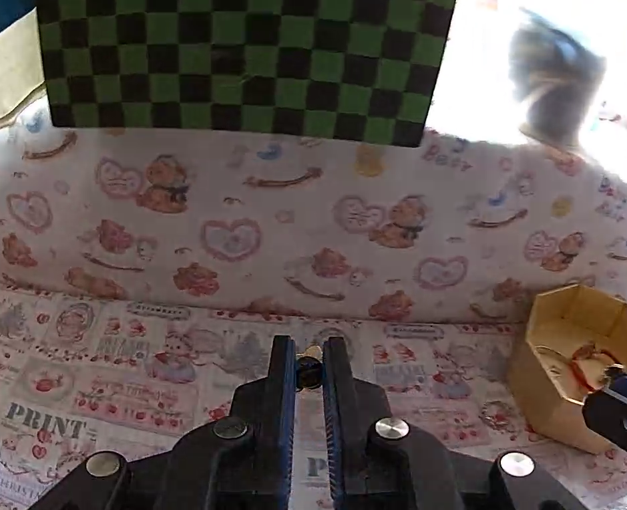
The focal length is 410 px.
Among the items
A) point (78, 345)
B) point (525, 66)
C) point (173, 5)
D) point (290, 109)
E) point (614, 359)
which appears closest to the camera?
point (173, 5)

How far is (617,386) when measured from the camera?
5.61 inches

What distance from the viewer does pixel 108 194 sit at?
8.11 inches

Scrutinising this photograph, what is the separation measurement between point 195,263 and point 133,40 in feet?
0.466

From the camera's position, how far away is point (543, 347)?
0.881ft

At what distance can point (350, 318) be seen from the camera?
28.4cm

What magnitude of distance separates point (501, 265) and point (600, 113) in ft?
0.602

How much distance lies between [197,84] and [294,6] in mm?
50

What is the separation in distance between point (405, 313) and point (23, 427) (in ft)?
0.845

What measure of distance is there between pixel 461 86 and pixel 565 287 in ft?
0.553

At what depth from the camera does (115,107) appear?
155 mm

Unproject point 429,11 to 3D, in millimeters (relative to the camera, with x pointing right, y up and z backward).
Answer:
(45, 92, -133)

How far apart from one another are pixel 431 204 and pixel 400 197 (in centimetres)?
1.9

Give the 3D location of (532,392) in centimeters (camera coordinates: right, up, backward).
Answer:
(14.1, -8.9, -22.6)

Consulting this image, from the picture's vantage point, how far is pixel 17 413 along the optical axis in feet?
0.584

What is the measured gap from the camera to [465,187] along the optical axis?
21.5 cm

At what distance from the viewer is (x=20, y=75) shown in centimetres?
14.2

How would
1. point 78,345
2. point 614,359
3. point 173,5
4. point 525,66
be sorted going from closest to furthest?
point 173,5 → point 525,66 → point 78,345 → point 614,359

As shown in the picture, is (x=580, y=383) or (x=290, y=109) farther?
(x=580, y=383)

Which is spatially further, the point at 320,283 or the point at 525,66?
the point at 320,283

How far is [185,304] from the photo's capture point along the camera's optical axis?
0.268 metres

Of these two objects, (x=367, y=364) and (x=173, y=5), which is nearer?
(x=173, y=5)

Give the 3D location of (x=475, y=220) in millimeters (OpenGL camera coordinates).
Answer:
(97, 20, -231)
